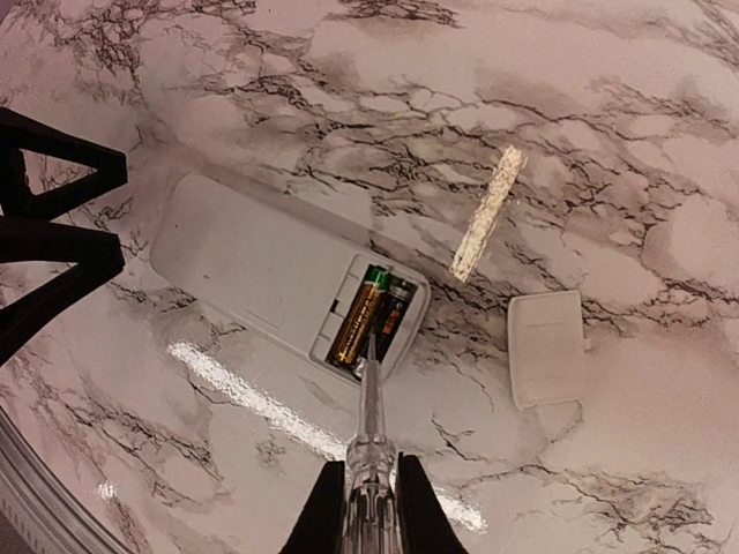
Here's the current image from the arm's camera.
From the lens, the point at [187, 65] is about 21 cm away.
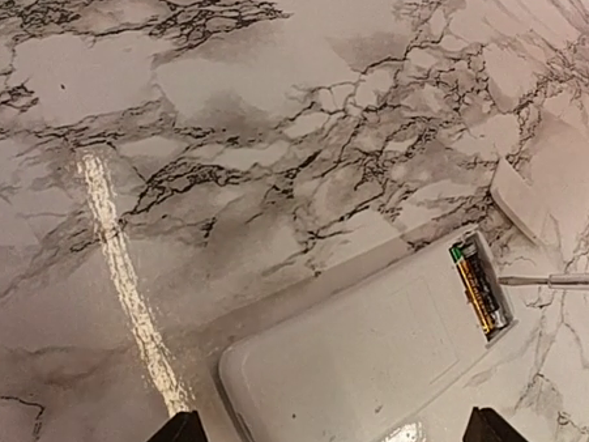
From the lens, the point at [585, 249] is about 25 cm away.
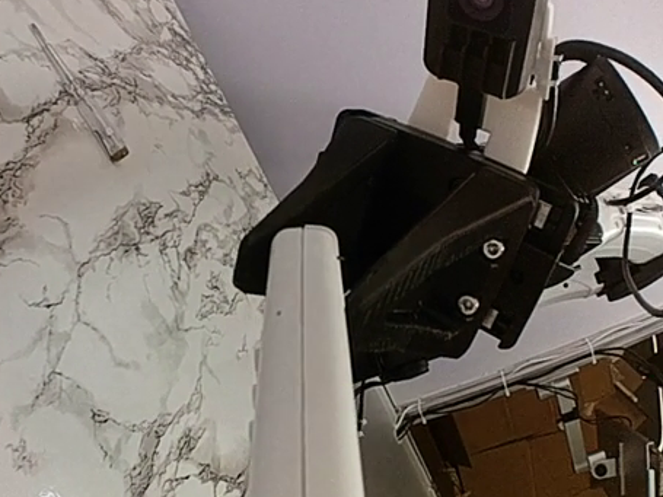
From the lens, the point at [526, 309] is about 18 cm away.
